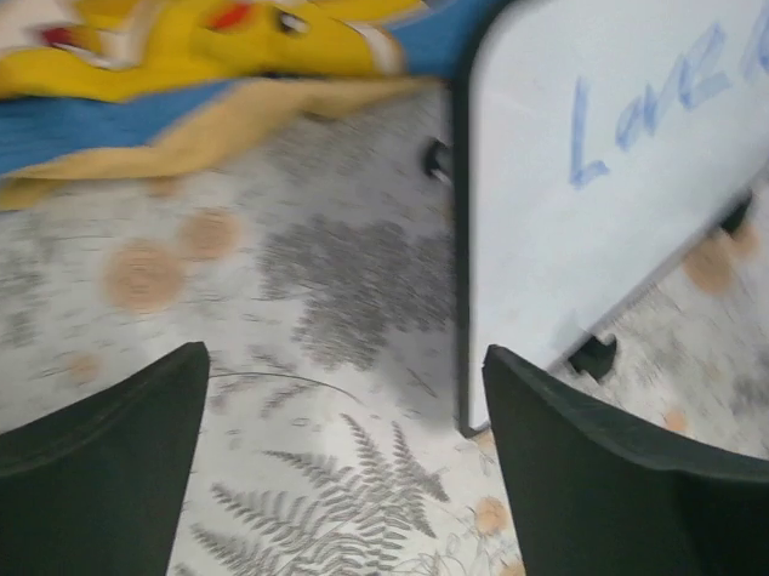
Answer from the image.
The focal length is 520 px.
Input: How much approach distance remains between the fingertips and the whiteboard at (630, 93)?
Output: 0.072 m.
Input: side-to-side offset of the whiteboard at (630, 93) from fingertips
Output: Right 0.089 m.
